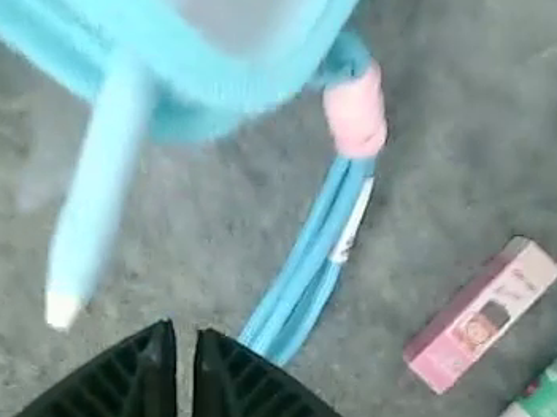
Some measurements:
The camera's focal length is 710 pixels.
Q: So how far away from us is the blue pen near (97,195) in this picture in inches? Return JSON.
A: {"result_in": 5.3}
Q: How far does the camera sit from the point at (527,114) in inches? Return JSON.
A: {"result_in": 9.8}
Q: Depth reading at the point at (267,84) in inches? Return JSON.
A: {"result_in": 5.6}
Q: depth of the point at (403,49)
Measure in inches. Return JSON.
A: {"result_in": 9.5}
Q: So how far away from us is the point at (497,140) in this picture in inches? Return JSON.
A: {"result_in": 9.8}
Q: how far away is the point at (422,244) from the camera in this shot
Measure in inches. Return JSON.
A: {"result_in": 10.0}
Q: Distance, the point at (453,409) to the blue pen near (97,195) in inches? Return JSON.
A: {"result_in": 7.2}
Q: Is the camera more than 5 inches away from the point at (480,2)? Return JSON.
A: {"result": true}
